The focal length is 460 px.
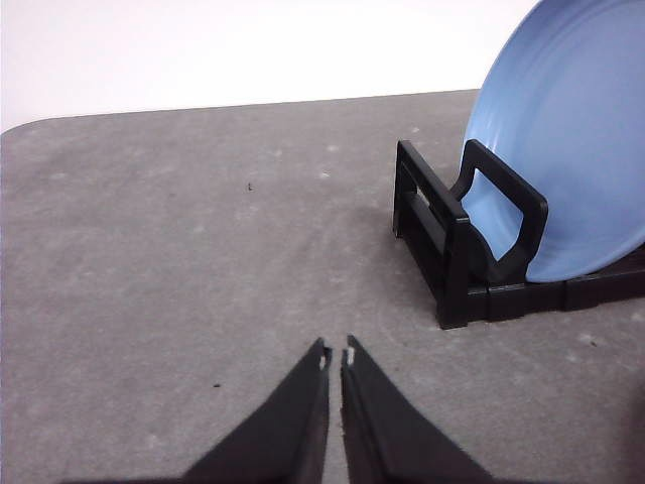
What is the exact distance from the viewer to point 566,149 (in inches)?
12.34

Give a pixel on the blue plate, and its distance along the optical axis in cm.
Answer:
(574,151), 30.6 cm

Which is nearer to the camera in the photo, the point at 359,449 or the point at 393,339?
the point at 359,449

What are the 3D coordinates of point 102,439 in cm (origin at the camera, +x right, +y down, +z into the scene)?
(-11.7, 10.0, 23.2)

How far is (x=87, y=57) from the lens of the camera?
0.64 m

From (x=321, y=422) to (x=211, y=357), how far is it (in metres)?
0.19

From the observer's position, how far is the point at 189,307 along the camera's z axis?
31.3 cm

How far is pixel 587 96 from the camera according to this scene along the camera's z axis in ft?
0.99

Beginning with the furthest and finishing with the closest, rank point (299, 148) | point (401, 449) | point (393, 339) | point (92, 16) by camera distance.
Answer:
point (92, 16) > point (299, 148) > point (393, 339) > point (401, 449)

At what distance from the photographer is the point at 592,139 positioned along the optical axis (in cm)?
29.5

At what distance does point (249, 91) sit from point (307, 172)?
26.7 centimetres

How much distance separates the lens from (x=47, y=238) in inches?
15.51

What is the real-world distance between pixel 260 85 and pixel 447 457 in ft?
2.21

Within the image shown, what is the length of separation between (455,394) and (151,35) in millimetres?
615

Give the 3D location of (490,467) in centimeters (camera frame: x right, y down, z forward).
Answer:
(7.1, 10.4, 21.2)

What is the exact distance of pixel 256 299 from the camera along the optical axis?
1.039 feet

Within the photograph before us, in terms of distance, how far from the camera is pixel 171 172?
19.50 inches

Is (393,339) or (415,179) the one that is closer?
(393,339)
